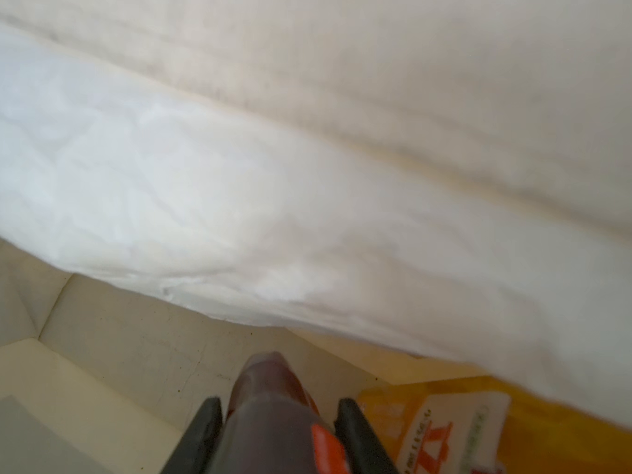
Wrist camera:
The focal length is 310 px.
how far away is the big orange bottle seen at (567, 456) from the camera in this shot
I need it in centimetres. 8.8
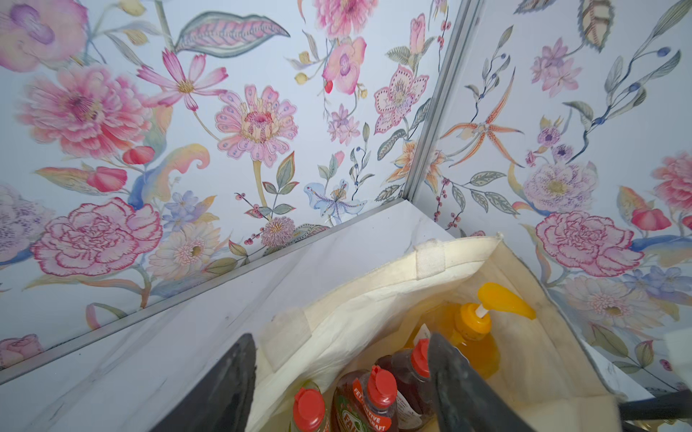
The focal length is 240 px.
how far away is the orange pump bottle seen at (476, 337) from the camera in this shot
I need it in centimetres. 27.7
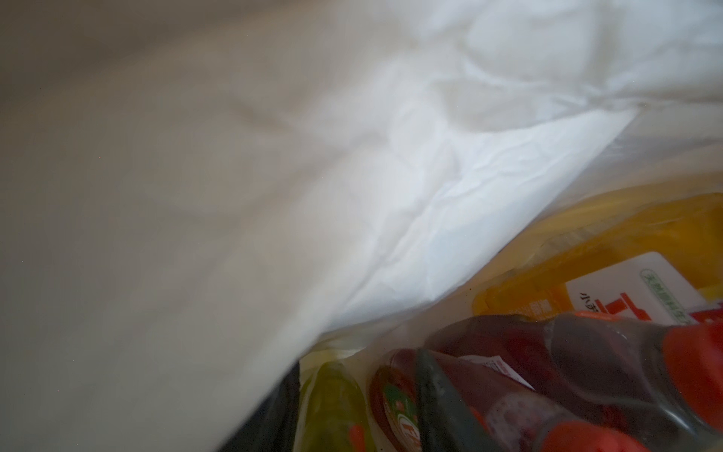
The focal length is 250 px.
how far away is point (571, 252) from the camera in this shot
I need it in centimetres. 15.2
